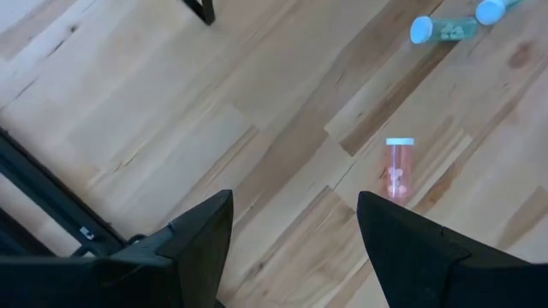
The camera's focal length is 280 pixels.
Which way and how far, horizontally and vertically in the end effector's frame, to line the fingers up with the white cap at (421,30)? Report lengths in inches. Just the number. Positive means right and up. 5.6, 3.2
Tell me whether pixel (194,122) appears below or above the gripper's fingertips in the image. above
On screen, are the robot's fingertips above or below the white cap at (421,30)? below
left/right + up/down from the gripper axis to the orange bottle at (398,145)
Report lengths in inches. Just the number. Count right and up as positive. 4.6, -1.2
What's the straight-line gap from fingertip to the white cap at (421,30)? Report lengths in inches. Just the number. 10.7
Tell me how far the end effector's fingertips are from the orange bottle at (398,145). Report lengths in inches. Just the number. 8.4
